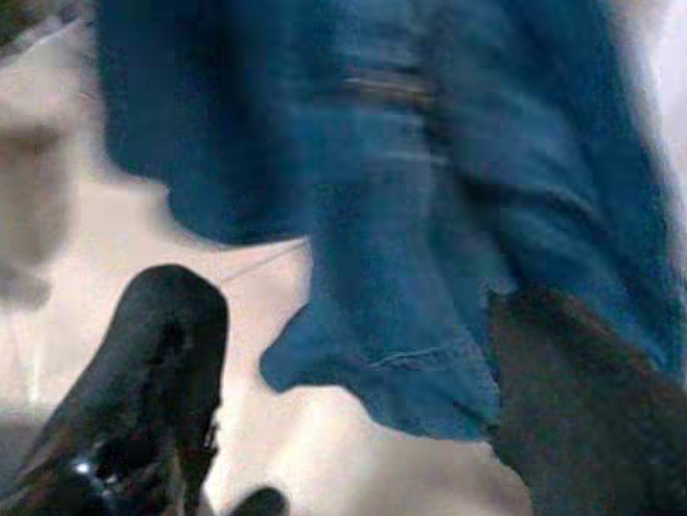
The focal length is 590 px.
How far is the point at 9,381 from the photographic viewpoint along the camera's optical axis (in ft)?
2.957

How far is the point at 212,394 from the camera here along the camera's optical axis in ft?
0.285

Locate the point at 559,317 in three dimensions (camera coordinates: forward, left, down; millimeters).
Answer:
(81, -29, 8)

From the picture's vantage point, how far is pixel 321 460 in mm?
817

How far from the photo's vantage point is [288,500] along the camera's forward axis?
2.600 ft

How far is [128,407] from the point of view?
0.211 ft

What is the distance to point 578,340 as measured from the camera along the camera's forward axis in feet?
0.253

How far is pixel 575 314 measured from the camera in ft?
0.265

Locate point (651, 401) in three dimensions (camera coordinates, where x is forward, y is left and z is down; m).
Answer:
(0.067, -0.034, 0.016)

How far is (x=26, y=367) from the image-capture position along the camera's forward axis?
911 mm

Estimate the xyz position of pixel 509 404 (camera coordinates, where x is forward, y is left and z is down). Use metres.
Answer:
(0.090, -0.025, 0.022)

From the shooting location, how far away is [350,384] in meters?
0.426
